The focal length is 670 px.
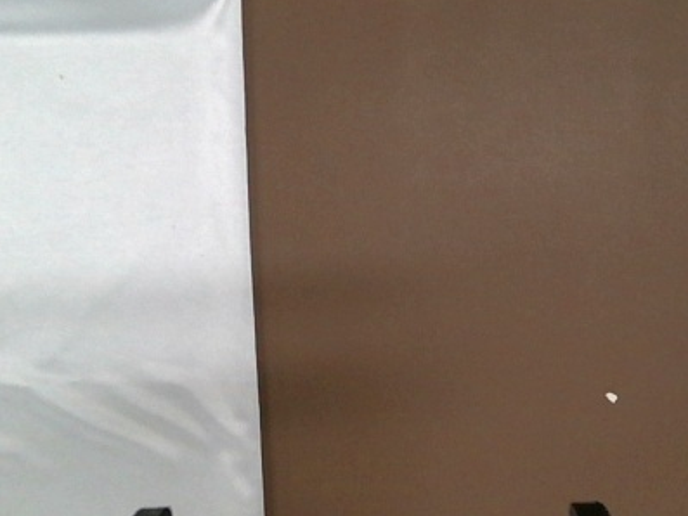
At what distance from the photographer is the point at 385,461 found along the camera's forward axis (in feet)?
1.881

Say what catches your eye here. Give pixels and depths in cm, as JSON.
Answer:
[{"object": "cloth", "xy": [49, 198], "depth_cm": 58.1}]

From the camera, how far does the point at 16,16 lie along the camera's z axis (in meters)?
0.572

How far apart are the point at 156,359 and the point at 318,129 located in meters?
0.236

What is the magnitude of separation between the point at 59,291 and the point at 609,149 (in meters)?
0.473

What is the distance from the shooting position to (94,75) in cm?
56.9

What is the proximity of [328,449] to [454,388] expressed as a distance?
0.120 metres

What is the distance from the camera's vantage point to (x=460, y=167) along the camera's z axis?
1.801 feet

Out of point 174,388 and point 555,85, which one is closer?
point 555,85

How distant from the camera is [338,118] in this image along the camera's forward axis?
1.822 ft

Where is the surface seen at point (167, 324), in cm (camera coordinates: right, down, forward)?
(-14.6, 5.6, 58.0)

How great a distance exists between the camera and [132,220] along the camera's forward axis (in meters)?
0.576

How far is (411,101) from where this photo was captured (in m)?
0.549

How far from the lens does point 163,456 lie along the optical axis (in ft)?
1.930

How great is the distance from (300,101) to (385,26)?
92mm

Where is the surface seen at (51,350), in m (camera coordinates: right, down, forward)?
(-0.244, 0.079, 0.591)
